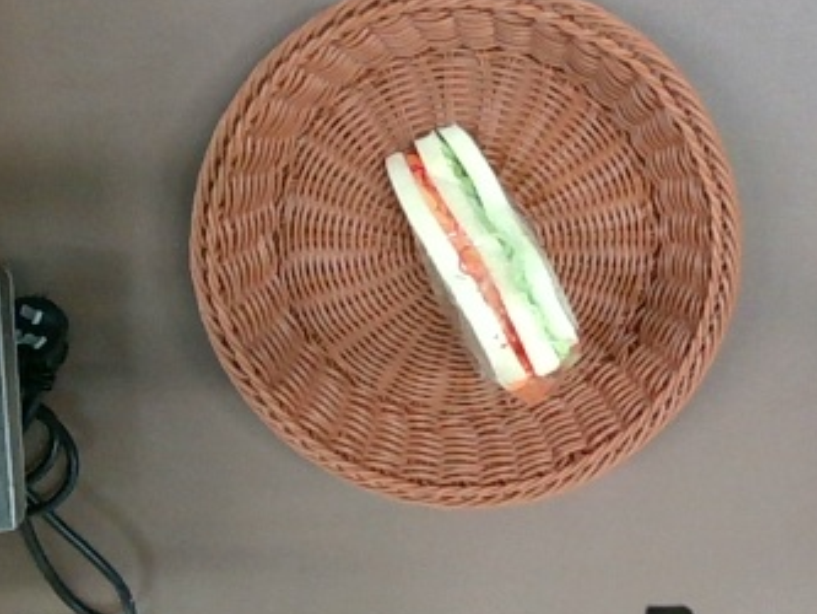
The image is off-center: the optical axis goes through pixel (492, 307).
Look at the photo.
Q: In the camera's frame, with x right, y down, z forward, what is the (x, y, z) position of the sandwich in centimeters?
A: (-0.1, -2.1, 46.9)
